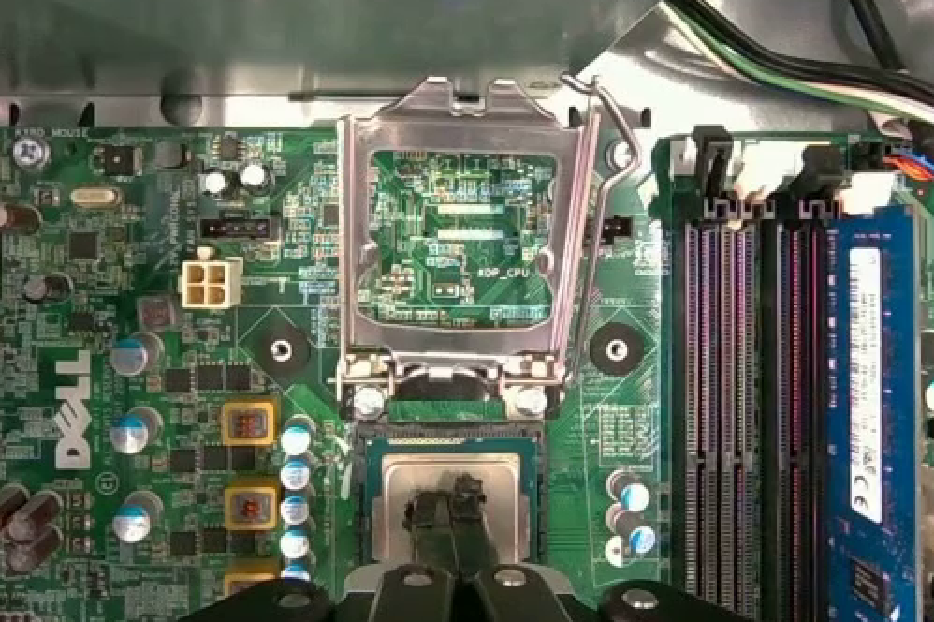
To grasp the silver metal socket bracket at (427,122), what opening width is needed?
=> around 4.7 centimeters
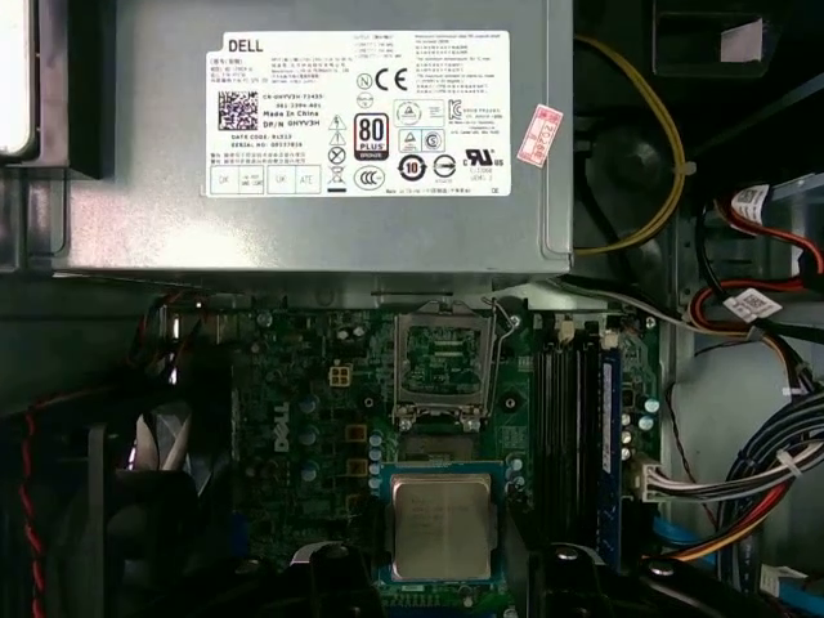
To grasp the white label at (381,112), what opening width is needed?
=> around 4.2 centimeters
